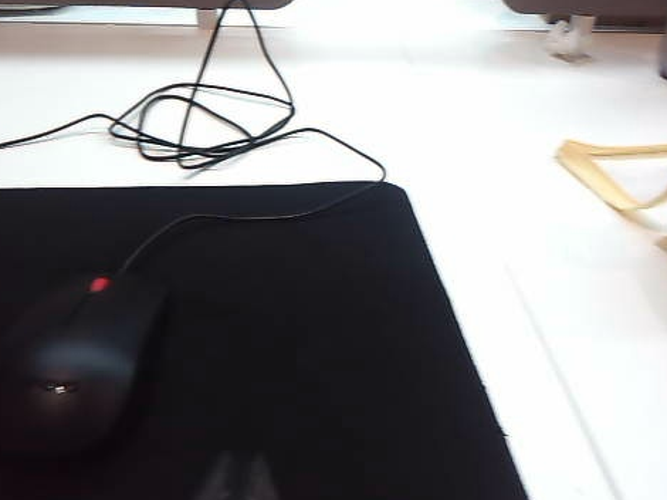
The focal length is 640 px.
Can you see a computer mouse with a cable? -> Yes, there is one
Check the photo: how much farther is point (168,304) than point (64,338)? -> 4.8 cm farther.
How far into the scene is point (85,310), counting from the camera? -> It's about 27.2 cm away.
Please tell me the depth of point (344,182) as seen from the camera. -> The camera is 42.0 cm from point (344,182).
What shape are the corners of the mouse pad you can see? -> Rounded
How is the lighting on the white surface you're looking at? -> Very bright, partly overexposed
